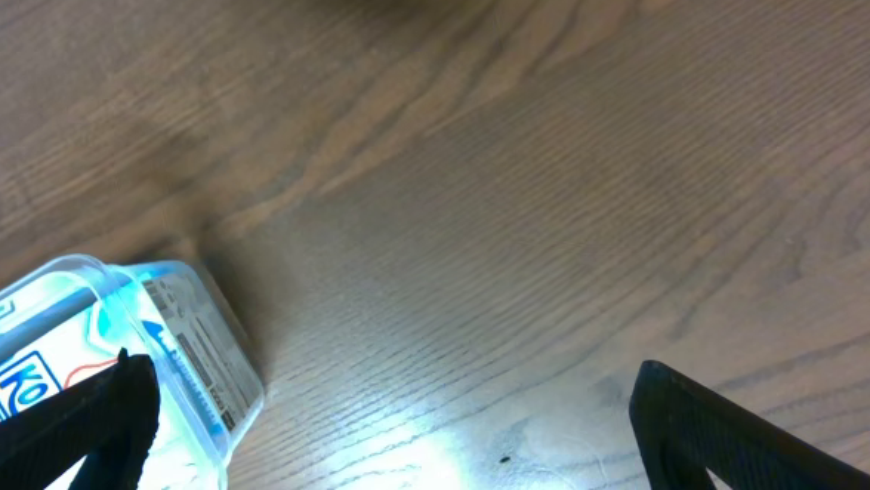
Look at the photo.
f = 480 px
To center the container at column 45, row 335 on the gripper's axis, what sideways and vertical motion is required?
left: 20.7 centimetres; down: 10.6 centimetres
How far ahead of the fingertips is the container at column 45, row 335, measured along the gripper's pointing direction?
15.4 centimetres
